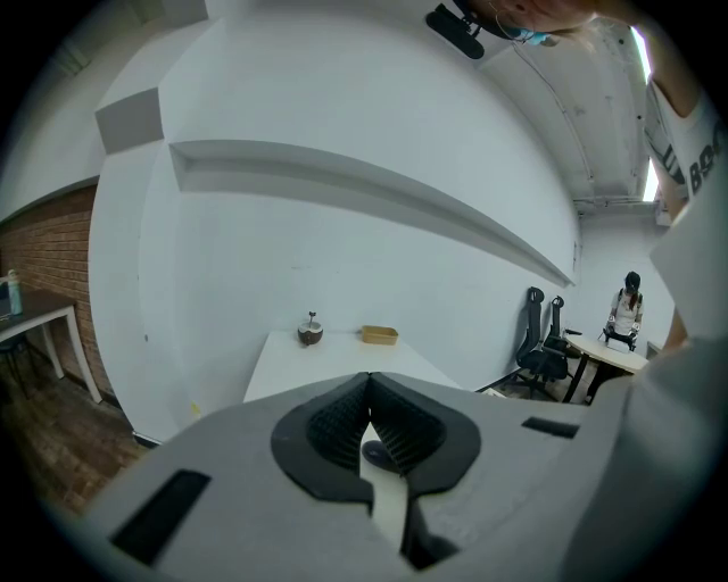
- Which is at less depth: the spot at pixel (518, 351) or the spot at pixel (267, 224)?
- The spot at pixel (267, 224).
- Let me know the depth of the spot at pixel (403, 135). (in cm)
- 62.2 centimetres.
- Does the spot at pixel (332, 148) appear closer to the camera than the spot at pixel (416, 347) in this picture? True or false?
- True.
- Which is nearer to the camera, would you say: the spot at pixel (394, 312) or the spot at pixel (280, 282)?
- The spot at pixel (280, 282).
